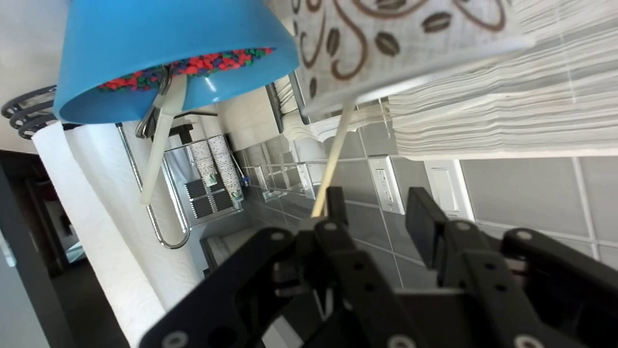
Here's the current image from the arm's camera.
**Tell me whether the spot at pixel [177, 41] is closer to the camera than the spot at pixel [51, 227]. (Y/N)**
Y.

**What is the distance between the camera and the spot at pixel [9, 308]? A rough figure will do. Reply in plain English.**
The distance between the lens and the spot at pixel [9, 308] is 2923 mm.

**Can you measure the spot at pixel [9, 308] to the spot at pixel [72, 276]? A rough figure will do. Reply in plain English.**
The spot at pixel [9, 308] and the spot at pixel [72, 276] are 1567 mm apart.

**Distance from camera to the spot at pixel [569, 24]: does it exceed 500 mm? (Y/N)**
N.

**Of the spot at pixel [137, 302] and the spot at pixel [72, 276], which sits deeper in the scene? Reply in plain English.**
Between the spot at pixel [72, 276] and the spot at pixel [137, 302], the one that lies farther from the camera is the spot at pixel [72, 276].

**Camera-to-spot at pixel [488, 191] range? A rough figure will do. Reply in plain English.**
The distance between the lens and the spot at pixel [488, 191] is 460 mm.

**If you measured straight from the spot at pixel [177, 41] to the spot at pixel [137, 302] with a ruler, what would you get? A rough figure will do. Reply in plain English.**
The vector from the spot at pixel [177, 41] to the spot at pixel [137, 302] has a length of 336 mm.

